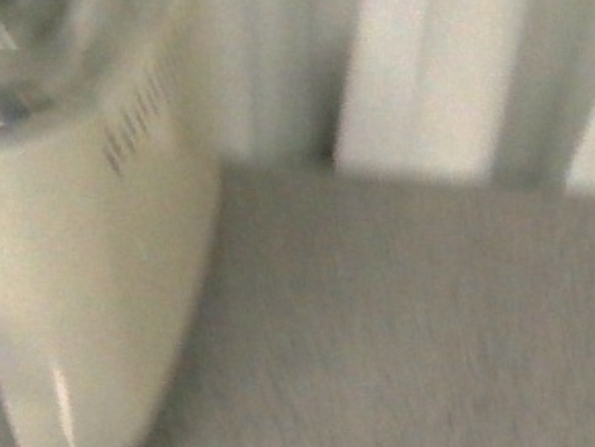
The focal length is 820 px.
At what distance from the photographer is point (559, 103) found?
20.69 inches

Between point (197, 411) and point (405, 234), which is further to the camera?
point (405, 234)

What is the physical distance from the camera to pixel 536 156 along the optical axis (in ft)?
1.779

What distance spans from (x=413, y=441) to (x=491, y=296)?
143 millimetres

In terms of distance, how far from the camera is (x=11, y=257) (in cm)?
25.5

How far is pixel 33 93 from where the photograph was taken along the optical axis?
26.3 cm

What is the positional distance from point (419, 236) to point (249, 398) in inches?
7.81

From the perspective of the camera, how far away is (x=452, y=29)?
490mm

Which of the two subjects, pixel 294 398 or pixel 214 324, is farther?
pixel 214 324

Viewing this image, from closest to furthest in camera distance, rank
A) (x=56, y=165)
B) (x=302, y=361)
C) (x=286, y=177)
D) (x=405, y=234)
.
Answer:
(x=56, y=165), (x=302, y=361), (x=405, y=234), (x=286, y=177)

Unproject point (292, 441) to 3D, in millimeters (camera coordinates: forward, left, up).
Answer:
(390, 3, -106)

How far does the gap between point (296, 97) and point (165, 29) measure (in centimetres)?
22.3

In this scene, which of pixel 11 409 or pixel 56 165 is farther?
pixel 11 409

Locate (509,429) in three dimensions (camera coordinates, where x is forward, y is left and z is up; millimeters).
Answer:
(411, -111, -107)

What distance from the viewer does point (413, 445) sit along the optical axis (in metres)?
0.396

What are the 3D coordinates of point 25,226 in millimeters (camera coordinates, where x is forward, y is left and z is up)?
(256, 80, -2)

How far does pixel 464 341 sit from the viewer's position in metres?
0.472

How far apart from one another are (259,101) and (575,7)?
0.689 feet

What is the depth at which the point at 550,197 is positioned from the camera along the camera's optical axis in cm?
58.9

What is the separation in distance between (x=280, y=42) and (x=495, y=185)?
170 millimetres

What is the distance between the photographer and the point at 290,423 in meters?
0.401

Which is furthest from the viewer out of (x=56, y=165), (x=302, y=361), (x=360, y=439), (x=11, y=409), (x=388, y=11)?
(x=388, y=11)

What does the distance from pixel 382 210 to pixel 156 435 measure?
0.846ft
